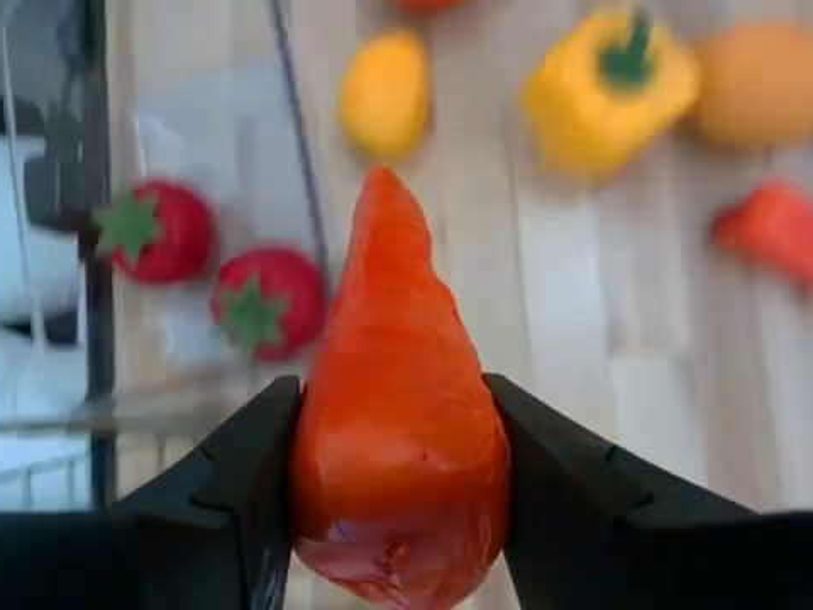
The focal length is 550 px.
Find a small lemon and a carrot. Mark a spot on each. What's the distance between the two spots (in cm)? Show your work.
Small lemon: at (387, 82), depth ≈ 30.5 cm
Carrot: at (402, 446), depth ≈ 8.1 cm
Difference across the image ≈ 14.9 cm
Depth difference = 30.5 − 8.1 = 22.4 cm
Straight-line distance = √(difference across the image² + depth difference²) = √(14.9² + 22.4²) = 26.9 cm
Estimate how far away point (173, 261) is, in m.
0.312
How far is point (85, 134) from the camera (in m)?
0.378
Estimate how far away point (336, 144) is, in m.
0.359
